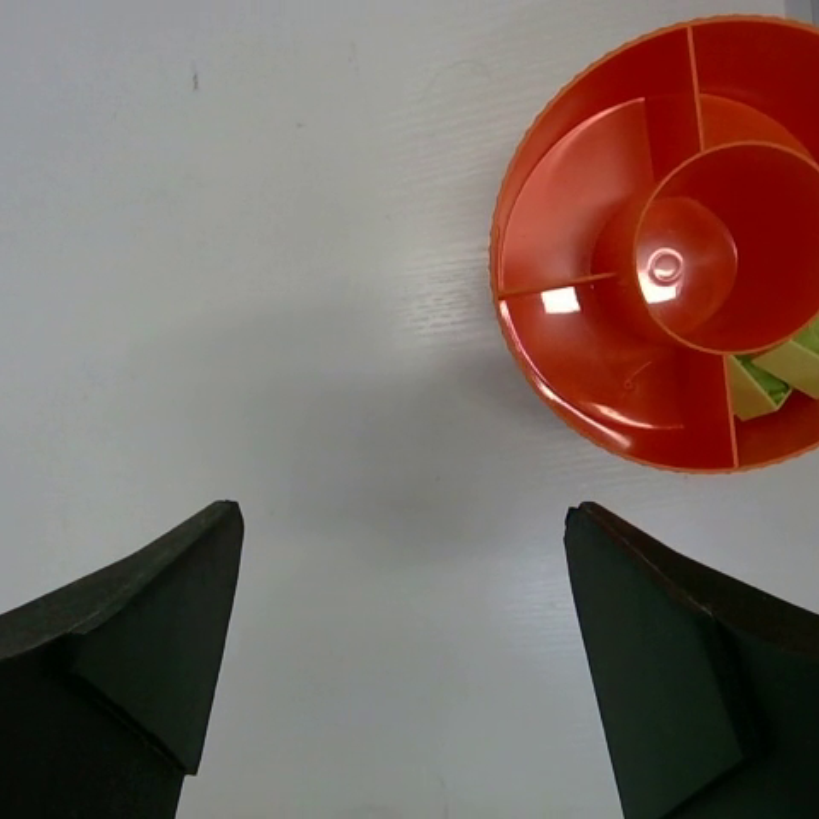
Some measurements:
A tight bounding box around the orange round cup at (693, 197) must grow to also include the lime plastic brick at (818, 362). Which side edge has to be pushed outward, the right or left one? Right.
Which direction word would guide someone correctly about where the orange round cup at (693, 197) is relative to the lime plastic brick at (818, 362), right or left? Left.
